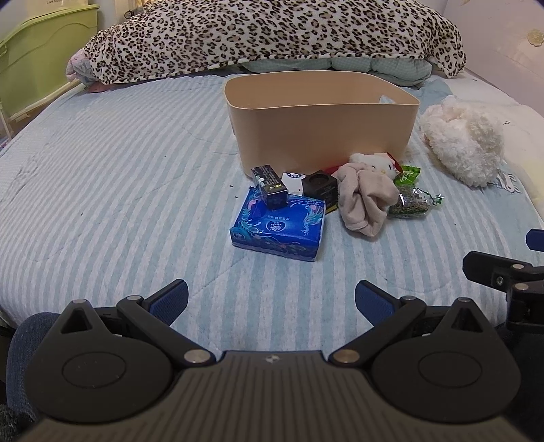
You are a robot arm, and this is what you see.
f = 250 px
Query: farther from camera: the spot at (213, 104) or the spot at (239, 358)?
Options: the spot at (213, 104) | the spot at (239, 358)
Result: the spot at (213, 104)
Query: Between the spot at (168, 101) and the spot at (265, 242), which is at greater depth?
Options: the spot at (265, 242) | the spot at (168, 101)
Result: the spot at (168, 101)
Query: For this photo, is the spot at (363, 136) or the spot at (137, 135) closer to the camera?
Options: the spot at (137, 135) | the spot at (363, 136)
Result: the spot at (363, 136)
